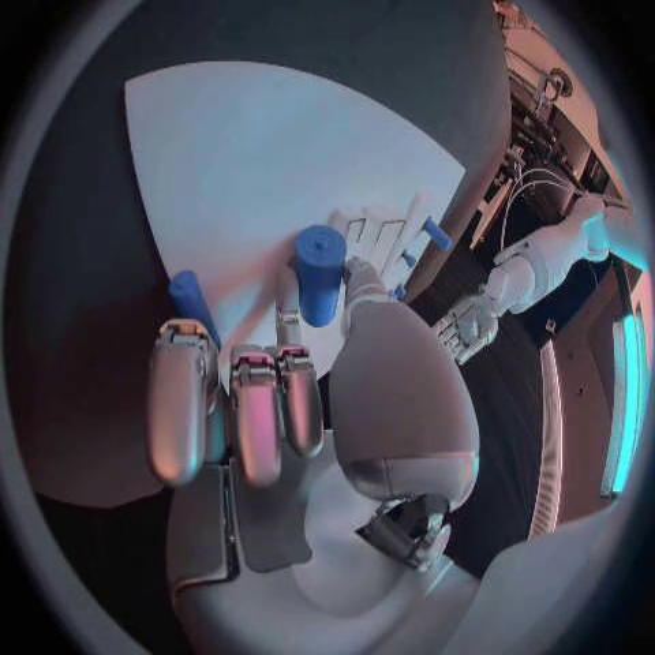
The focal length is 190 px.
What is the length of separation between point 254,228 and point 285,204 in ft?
0.070

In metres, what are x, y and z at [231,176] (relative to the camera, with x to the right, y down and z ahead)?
(-0.042, -0.055, 0.067)

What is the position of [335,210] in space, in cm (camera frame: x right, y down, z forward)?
(0.9, -6.7, 12.3)

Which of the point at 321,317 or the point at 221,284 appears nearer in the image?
the point at 221,284

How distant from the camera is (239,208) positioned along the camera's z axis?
0.080 m

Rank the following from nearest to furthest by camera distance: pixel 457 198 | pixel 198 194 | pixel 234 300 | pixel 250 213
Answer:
pixel 198 194 → pixel 250 213 → pixel 234 300 → pixel 457 198

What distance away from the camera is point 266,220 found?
9.5cm

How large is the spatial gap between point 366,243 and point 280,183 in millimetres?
86

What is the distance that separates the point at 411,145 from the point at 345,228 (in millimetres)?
93

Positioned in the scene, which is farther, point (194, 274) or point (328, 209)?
point (328, 209)

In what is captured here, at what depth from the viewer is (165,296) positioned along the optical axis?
0.257 ft

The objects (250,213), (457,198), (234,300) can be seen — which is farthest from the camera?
(457,198)

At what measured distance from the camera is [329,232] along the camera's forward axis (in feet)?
0.388

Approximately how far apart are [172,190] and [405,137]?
162 mm

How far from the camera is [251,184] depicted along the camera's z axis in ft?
0.250

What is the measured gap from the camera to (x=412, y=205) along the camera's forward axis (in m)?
0.178

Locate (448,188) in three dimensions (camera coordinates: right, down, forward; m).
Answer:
(0.193, -0.170, 0.215)

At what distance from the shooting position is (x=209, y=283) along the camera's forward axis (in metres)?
0.093

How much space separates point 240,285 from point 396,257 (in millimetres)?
200

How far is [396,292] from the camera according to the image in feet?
1.074

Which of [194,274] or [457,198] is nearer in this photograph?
[194,274]

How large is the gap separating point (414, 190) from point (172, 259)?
21.5 cm

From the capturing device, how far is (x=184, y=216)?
63 millimetres
